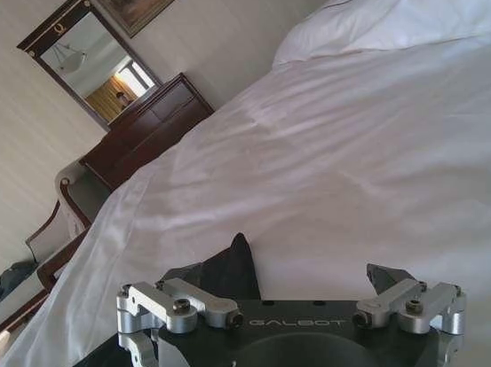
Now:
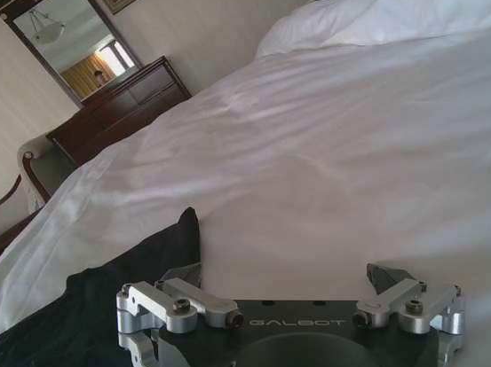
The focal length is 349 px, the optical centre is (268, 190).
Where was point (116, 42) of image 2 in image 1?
[134, 63]
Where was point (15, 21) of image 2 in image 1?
[42, 57]
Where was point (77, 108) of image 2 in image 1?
[105, 132]
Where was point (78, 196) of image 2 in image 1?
[121, 221]
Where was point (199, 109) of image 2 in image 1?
[226, 125]
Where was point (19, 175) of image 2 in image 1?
[57, 201]
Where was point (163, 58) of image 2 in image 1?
[181, 74]
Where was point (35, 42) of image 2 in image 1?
[60, 73]
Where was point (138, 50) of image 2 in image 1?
[156, 70]
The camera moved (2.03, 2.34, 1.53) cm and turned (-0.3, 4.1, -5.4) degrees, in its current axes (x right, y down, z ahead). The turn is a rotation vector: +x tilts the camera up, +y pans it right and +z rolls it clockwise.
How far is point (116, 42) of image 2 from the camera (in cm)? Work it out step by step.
Match in image 1: (134, 63)
Lens distortion: small
Without the rotation = (134, 63) rotated by (0.3, -4.1, 5.4) degrees = (117, 43)
Parallax in x = 117 − 116 = 1 px, too small to triangulate
Depth ≈ 305.2 cm
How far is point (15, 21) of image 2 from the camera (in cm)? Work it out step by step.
Match in image 1: (42, 57)
Lens distortion: small
Without the rotation = (42, 57) rotated by (0.3, -4.1, 5.4) degrees = (19, 25)
Parallax in x = 19 − 15 = 4 px, too small to triangulate
Depth ≈ 284.8 cm
